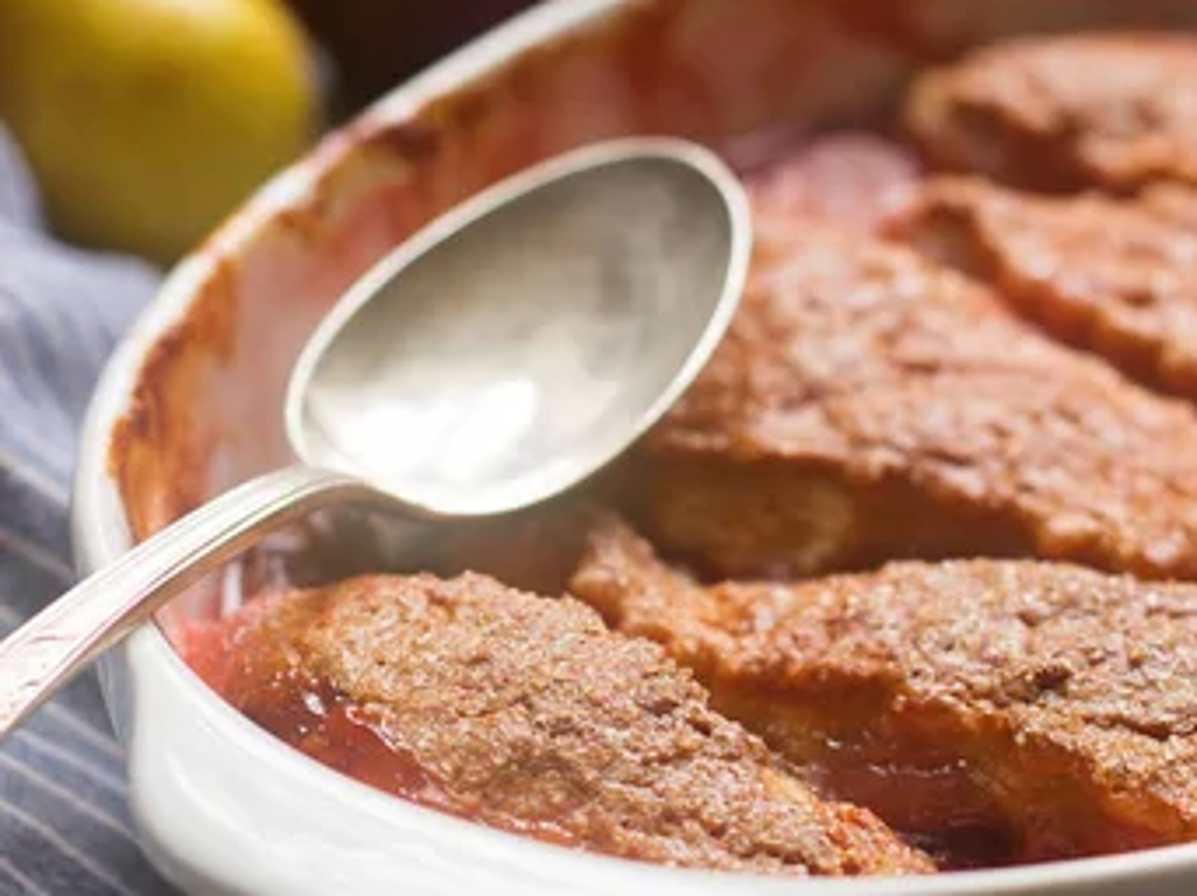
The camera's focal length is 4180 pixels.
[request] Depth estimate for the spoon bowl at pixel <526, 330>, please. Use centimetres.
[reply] roughly 51.7 centimetres
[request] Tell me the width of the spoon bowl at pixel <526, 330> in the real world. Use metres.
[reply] roughly 0.036 metres
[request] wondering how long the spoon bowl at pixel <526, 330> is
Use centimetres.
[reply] roughly 6.3 centimetres
